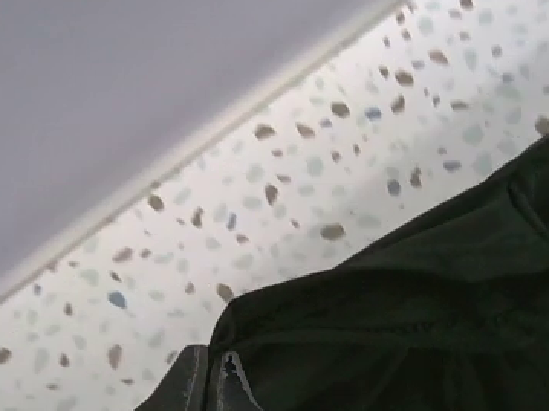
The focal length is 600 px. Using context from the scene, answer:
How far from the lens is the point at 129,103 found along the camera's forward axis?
1.754 feet

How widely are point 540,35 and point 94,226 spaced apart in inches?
18.79

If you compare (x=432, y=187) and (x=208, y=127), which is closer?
(x=432, y=187)

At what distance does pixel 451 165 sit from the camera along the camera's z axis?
1.854 feet

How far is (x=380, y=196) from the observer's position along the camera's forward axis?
56.1 cm

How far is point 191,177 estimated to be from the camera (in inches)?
23.30

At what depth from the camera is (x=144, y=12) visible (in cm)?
47.5

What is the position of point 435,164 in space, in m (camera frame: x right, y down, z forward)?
(0.149, -0.037, 0.568)

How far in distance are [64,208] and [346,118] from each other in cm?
28.9

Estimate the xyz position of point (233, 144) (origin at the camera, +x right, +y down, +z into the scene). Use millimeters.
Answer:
(-42, -60, 601)

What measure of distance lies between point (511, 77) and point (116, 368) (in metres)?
0.46

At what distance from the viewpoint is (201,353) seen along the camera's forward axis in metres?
0.13

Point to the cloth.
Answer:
[464, 352]

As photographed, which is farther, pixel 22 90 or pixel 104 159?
pixel 104 159

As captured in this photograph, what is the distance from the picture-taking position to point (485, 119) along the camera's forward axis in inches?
22.84

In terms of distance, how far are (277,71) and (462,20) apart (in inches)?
7.60

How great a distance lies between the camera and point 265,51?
0.61 metres

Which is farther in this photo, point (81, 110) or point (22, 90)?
point (81, 110)
